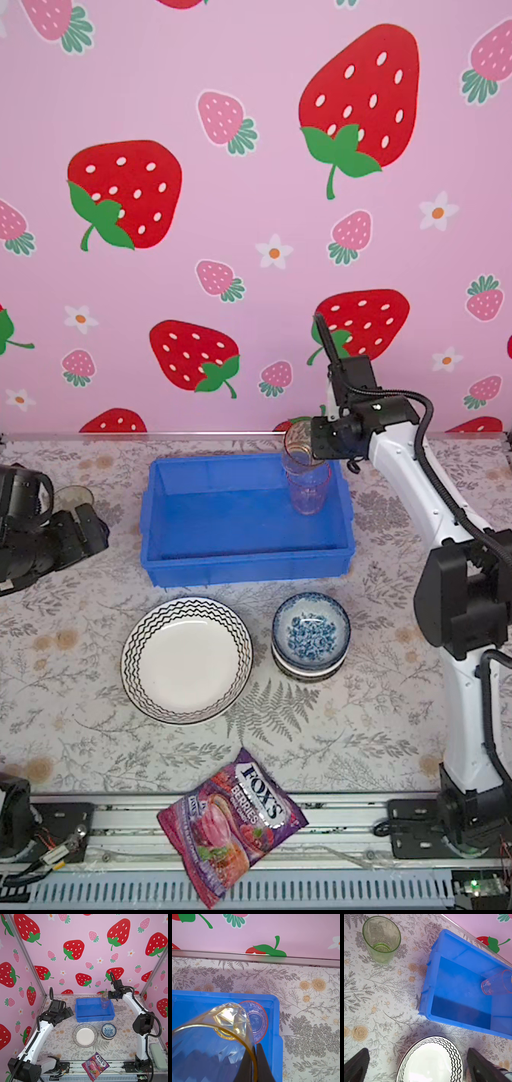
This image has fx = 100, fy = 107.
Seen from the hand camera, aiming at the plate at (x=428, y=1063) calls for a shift down.
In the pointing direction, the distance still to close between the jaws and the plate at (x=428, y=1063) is 5 inches.
